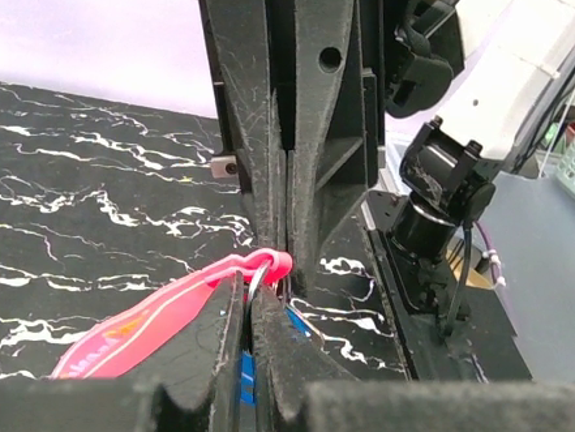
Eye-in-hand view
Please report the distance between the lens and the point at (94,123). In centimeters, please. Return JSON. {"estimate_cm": 62.7}
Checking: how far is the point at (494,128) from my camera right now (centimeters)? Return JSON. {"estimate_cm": 46.8}
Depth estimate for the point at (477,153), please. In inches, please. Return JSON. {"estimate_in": 18.7}
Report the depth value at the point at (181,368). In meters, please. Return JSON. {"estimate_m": 0.082}
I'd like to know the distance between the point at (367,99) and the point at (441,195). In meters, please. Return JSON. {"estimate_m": 0.313}
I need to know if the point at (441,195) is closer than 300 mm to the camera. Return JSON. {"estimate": false}
